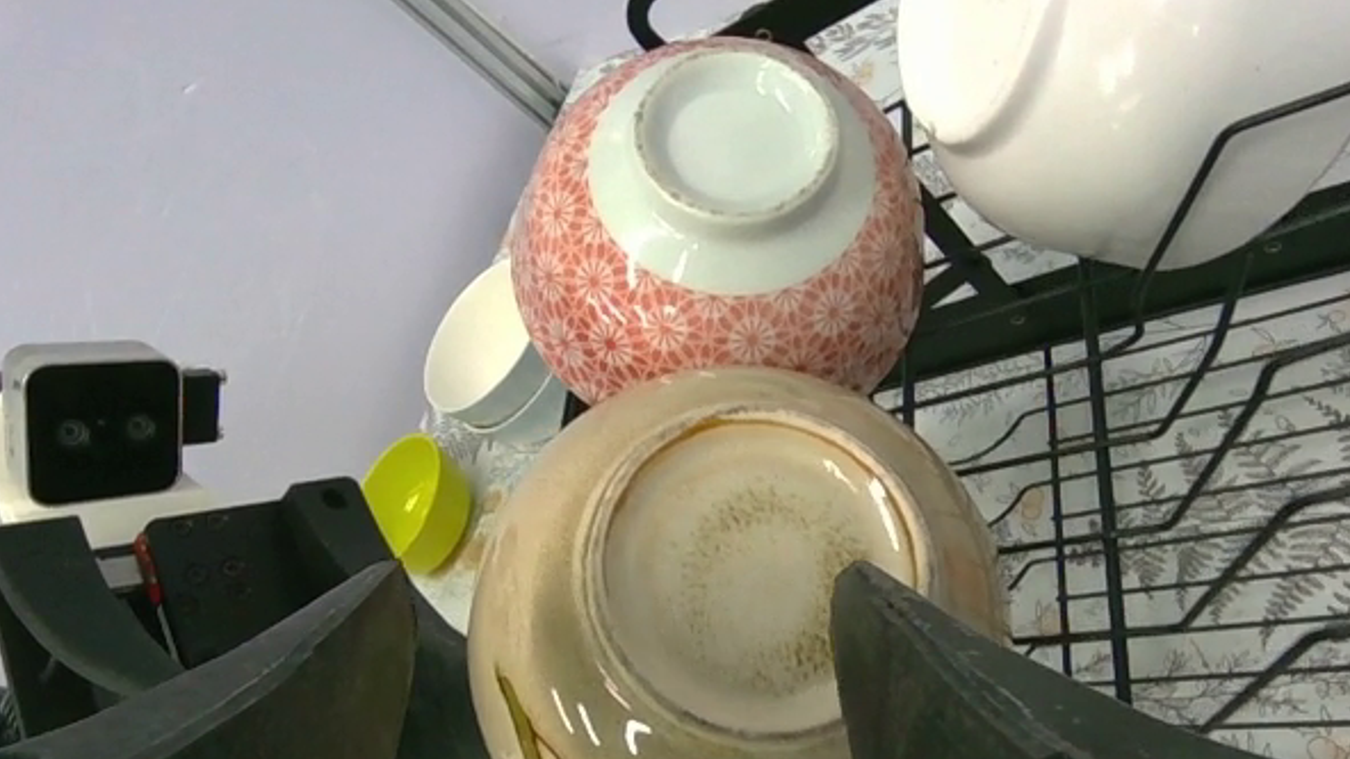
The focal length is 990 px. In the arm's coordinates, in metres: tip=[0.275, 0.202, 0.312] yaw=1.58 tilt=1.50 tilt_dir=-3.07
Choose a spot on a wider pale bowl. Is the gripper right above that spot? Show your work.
Wider pale bowl: at (685, 520)
Going straight down, the gripper lands at: (730, 638)
Error right in the picture ≈ -0.004 m
Error up in the picture ≈ 0.022 m
Picture right, in the arm's axes = (cos(yaw), sin(yaw)) = (cos(1.58), sin(1.58)) = (-0.009, 1.000)
Picture up, in the arm's axes = (-sin(yaw), cos(yaw)) = (-1.000, -0.009)
Move = error right × picture right + error up × picture up = -0.004 × (-0.009, 1.000) + 0.022 × (-1.000, -0.009) = (-0.022, -0.004) m
Goal = tip + move = (0.275, 0.202) + (-0.022, -0.004) = (0.253, 0.198) m
Distance to move = √((-0.022)² + (-0.004)²) = 0.022 m
Lined up (within 0.02 m)? 0.022 ≥ 0.02, so no
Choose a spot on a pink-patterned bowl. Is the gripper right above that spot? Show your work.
Pink-patterned bowl: at (719, 235)
Going straight down, the gripper lands at: (730, 638)
Error right in the picture ≈ 0.001 m
Error up in the picture ≈ 0.101 m
Picture right, in the arm's axes = (cos(yaw), sin(yaw)) = (cos(1.58), sin(1.58)) = (-0.009, 1.000)
Picture up, in the arm's axes = (-sin(yaw), cos(yaw)) = (-1.000, -0.009)
Move = error right × picture right + error up × picture up = 0.001 × (-0.009, 1.000) + 0.101 × (-1.000, -0.009) = (-0.101, 0.000) m
Goal = tip + move = (0.275, 0.202) + (-0.101, 0.000) = (0.174, 0.202) m
Distance to move = √((-0.101)² + 0.000²) = 0.101 m
Lined up (within 0.02 m)? 0.101 ≥ 0.02, so no
